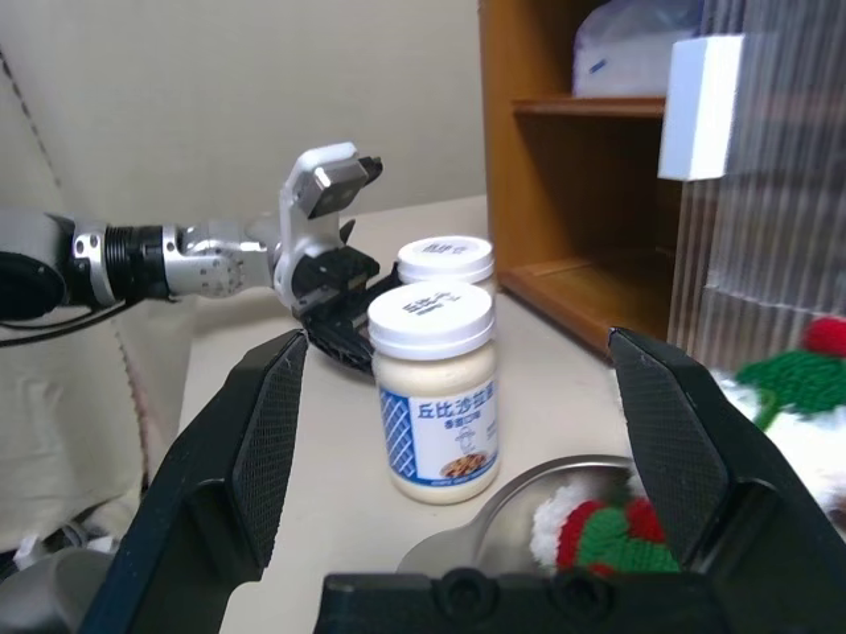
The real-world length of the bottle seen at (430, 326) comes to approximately 4.3 in.
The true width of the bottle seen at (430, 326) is 2.1 in.
